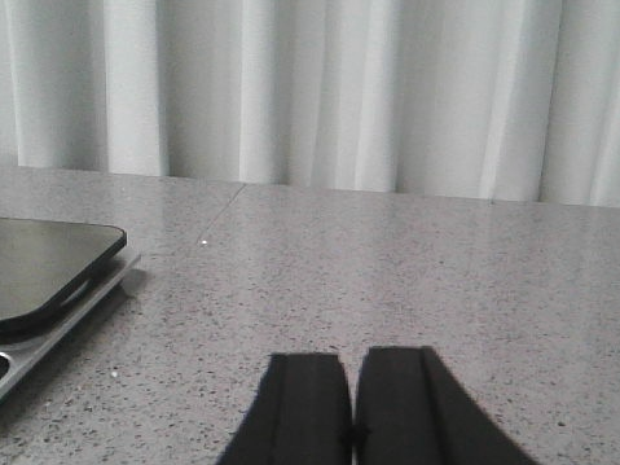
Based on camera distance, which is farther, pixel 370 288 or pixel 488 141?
pixel 488 141

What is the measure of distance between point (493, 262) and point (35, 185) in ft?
1.513

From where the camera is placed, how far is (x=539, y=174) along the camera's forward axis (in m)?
0.705

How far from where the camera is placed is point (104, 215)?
0.588m

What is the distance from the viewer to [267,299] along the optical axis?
43.3cm

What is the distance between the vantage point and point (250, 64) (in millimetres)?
687

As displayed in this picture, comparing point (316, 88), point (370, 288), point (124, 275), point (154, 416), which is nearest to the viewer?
point (154, 416)

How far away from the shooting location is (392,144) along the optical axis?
706 mm

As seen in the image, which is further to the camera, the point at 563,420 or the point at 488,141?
the point at 488,141

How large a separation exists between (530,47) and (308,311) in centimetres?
40.6

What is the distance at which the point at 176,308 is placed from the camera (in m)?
0.414

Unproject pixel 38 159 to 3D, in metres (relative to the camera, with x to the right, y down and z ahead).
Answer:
(-0.309, -0.083, 0.745)

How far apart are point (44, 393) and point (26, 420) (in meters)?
0.022

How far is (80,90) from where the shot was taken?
748mm

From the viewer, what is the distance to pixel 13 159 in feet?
2.494

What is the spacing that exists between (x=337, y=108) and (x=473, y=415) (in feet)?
2.135

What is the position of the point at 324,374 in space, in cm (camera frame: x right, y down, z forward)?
(0.2, 2.1, 9.6)

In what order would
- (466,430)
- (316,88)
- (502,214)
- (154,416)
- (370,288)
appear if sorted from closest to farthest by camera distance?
1. (466,430)
2. (154,416)
3. (370,288)
4. (502,214)
5. (316,88)

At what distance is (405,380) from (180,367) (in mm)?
270

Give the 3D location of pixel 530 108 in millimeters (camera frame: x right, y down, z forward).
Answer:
(237, -134, 676)

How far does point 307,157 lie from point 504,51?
0.242 meters

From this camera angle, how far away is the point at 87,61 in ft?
2.427

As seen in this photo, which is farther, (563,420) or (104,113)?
(104,113)
